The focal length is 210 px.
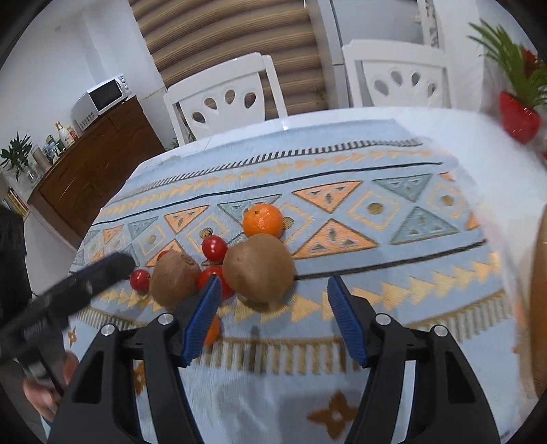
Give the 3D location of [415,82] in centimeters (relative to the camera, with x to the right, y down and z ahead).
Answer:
(40.4, -40.9, 39.6)

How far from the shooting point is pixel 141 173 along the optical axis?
0.483 metres

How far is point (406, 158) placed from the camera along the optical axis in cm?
24.0

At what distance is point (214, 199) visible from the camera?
28.3 centimetres

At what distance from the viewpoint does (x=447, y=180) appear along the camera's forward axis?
0.199 metres

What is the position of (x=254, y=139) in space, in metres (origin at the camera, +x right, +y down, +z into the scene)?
(-0.039, -0.173, 0.398)

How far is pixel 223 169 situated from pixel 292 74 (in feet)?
4.816

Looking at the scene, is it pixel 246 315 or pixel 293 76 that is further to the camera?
pixel 293 76

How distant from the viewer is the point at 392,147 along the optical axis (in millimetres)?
263

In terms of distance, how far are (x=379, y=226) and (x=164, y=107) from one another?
1991 millimetres

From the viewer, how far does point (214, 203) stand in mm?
279

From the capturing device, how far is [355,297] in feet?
0.298

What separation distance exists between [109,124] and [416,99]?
171.6 cm

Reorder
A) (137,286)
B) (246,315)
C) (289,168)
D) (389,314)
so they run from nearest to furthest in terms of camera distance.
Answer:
(389,314)
(246,315)
(137,286)
(289,168)

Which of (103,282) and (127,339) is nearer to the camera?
(127,339)

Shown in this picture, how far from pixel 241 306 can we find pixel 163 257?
89 mm

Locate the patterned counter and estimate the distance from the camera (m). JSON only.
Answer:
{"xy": [376, 273], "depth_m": 0.168}

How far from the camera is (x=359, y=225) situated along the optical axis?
0.202m
